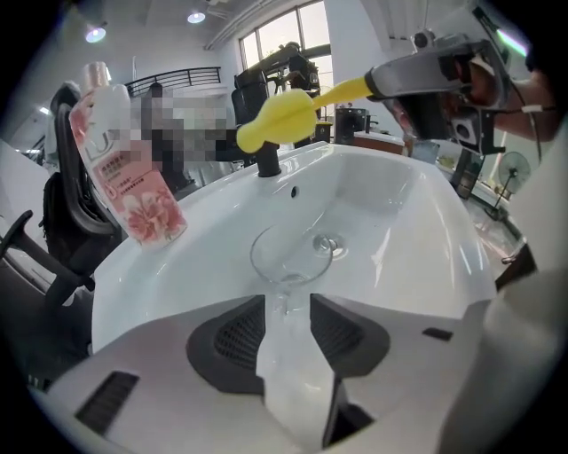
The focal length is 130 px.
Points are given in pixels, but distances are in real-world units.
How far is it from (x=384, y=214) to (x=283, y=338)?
36.0 centimetres

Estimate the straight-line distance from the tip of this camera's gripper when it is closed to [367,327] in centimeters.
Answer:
6.8

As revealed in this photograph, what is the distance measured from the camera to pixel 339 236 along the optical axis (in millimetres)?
277

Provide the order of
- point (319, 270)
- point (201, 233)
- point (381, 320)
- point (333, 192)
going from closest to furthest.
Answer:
1. point (381, 320)
2. point (201, 233)
3. point (319, 270)
4. point (333, 192)

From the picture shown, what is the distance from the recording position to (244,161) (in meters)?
1.028

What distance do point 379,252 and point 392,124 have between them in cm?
362.0

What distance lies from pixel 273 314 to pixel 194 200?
0.714ft

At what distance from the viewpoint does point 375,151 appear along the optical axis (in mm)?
349

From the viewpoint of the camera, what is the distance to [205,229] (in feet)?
0.470

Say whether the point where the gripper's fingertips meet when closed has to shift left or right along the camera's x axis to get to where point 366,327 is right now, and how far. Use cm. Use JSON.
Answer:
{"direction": "right", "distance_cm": 3.1}

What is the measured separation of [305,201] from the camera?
10.64 inches

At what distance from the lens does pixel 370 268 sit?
0.215 metres

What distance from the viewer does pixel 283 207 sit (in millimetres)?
223

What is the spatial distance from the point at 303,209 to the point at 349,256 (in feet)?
0.426

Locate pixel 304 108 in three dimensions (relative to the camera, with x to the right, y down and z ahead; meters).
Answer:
(0.012, -0.076, 0.068)

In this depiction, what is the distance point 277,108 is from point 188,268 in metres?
0.161

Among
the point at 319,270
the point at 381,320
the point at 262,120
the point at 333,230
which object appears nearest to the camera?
the point at 381,320

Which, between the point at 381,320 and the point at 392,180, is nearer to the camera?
the point at 381,320

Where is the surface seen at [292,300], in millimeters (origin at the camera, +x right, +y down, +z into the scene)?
(10, 116, 195)

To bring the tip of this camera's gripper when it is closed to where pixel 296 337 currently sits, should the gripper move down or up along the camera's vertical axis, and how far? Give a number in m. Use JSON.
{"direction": "down", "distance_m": 0.101}

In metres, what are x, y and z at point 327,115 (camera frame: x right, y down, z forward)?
(0.986, -2.637, 2.529)

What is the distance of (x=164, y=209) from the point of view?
0.367 ft

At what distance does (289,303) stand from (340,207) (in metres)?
0.275

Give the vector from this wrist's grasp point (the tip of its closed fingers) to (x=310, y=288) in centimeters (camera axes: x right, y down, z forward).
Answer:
(3.1, 4.8, 9.6)

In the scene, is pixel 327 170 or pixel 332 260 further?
pixel 327 170

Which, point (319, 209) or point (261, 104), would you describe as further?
point (319, 209)

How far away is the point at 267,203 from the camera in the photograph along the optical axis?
0.196 m
